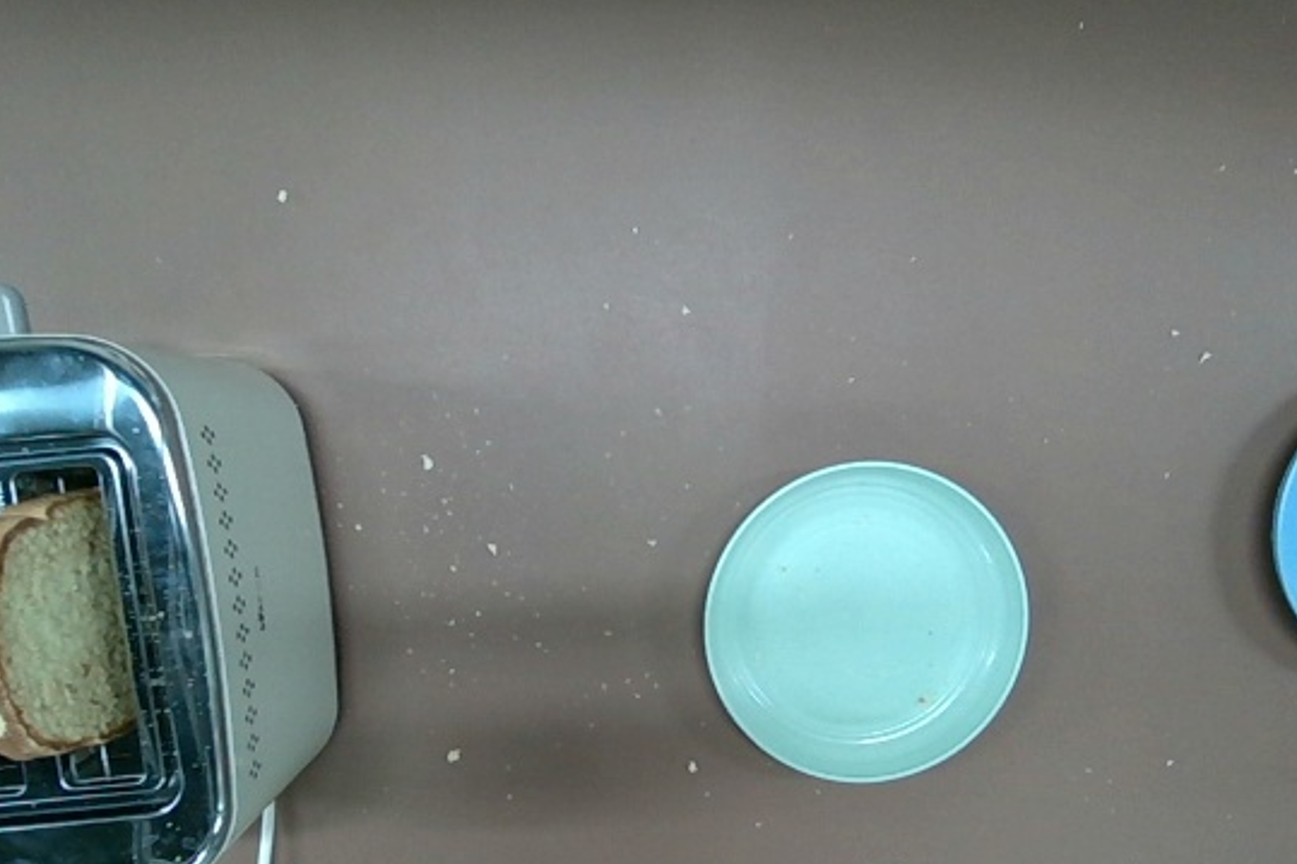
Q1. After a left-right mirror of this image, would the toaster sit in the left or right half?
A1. right

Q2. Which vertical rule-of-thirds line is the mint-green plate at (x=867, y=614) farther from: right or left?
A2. left

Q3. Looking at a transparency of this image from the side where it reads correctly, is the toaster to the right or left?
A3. left

